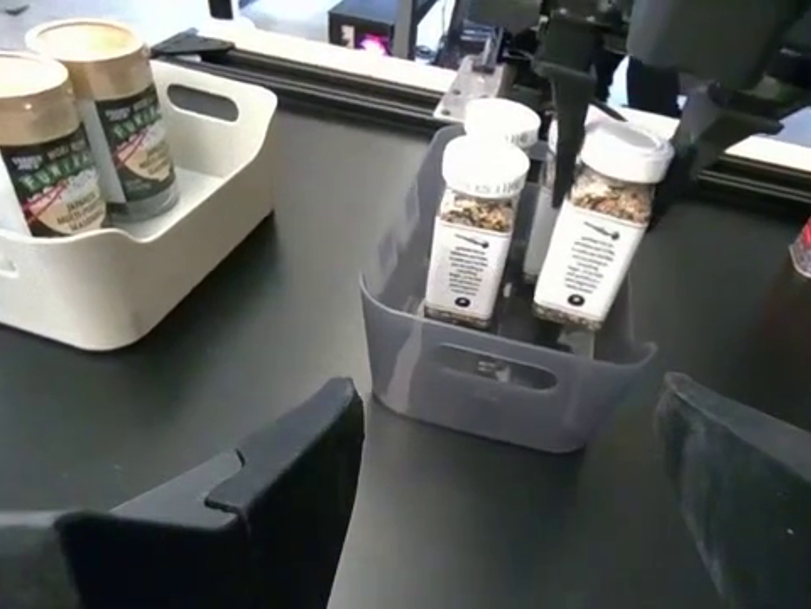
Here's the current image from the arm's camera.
**Question:** Relative to the white-labelled spice jar at (0, 93), is steering to the left a move toward or away from it?
**Answer:** Toward

**Question:** Suppose you stand behind the camera facing the same way. Which shoulder, left or right, is the white-labelled spice jar at (0, 93) farther from?
**Answer:** Right

